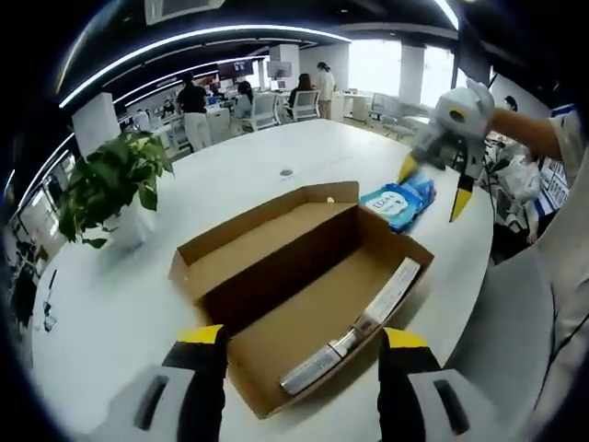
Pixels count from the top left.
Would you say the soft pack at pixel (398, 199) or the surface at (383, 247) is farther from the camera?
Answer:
Farther: the soft pack at pixel (398, 199)
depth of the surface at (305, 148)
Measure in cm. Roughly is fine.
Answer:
71cm.
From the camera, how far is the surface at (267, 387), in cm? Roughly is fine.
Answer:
Approximately 20cm.
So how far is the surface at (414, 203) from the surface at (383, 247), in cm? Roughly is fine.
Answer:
Roughly 17cm.
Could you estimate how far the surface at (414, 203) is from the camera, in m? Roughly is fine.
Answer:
Roughly 0.39m from the viewpoint.
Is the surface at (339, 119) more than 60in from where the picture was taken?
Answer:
yes
